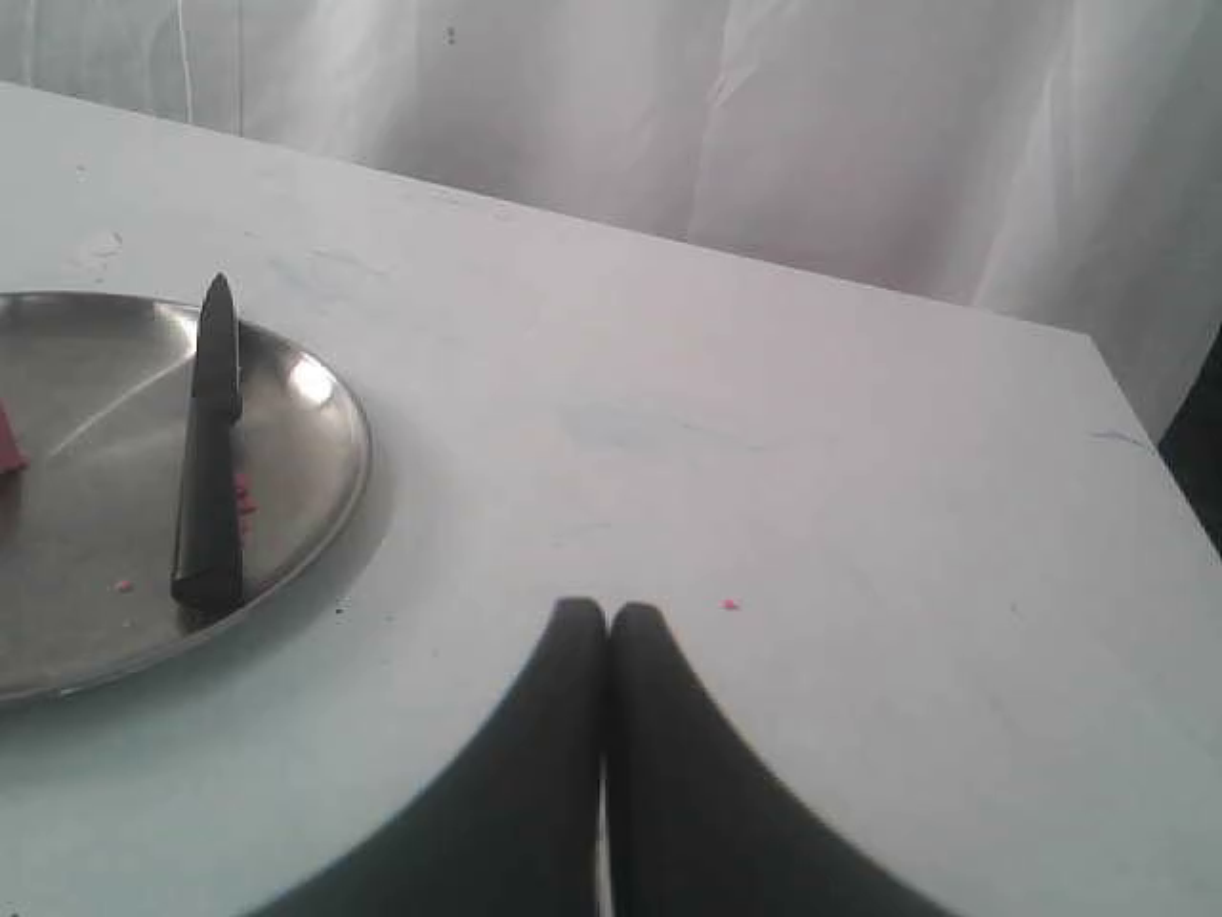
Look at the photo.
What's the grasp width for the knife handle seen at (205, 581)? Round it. Around 2 cm
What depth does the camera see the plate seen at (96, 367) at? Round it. Around 45 cm
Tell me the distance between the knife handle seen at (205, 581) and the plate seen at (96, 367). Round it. Around 17 cm
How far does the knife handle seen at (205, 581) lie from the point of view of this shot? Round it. Around 33 cm
